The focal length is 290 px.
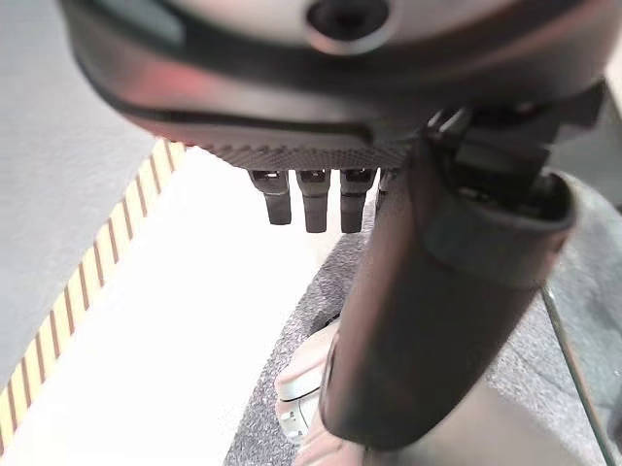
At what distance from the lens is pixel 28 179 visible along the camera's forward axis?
0.774 m

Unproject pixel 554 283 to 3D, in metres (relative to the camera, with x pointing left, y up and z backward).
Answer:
(-0.460, -0.078, -0.592)

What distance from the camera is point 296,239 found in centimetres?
66.3

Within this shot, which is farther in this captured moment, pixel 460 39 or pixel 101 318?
pixel 101 318

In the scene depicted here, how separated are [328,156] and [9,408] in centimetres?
100.2

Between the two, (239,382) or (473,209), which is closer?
(473,209)

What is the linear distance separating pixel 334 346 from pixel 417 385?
0.036 metres

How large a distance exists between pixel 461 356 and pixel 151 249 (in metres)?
0.760

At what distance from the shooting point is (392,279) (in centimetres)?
6.6

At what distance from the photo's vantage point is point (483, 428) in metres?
0.115

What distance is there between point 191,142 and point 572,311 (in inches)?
29.30

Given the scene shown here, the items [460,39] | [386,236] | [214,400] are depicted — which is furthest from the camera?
[214,400]

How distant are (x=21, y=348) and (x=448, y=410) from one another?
3.216 ft

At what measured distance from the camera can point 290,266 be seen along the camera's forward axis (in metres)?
0.652

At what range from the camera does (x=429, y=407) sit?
82 millimetres

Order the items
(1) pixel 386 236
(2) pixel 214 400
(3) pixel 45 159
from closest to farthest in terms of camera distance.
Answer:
1. (1) pixel 386 236
2. (2) pixel 214 400
3. (3) pixel 45 159

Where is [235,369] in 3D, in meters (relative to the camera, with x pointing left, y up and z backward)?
(0.184, -0.260, -0.620)

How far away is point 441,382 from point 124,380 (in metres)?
0.770

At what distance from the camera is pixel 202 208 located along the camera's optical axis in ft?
2.295

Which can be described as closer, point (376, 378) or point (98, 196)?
point (376, 378)

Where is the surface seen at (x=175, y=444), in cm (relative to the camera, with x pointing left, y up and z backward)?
(30.1, -40.5, -60.3)

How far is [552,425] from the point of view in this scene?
54.8 centimetres

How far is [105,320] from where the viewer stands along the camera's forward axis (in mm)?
671
